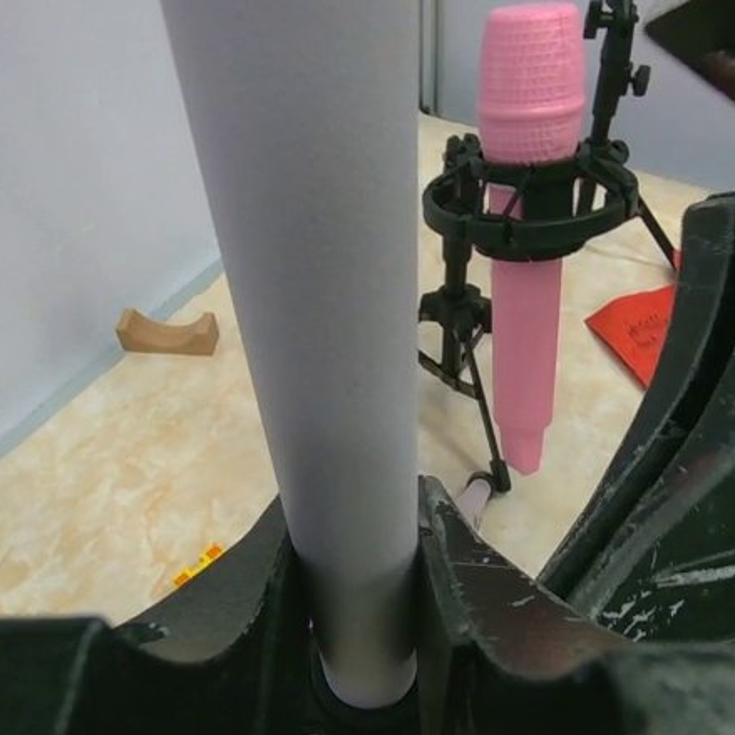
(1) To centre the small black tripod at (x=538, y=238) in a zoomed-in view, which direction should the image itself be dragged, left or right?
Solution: left
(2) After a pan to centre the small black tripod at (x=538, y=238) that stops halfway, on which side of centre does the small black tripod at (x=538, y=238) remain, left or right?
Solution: right
